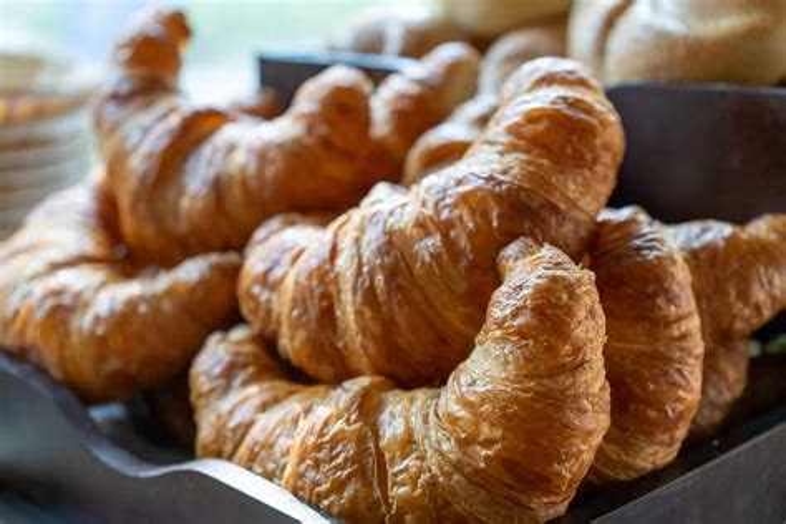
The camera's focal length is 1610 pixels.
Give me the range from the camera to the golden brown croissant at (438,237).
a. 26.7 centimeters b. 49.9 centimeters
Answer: b
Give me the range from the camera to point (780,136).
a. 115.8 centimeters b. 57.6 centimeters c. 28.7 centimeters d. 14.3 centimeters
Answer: b
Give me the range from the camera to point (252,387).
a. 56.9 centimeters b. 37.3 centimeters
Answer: a
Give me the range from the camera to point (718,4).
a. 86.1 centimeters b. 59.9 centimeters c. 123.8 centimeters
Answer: b
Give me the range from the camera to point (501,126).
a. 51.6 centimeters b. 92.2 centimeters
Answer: a
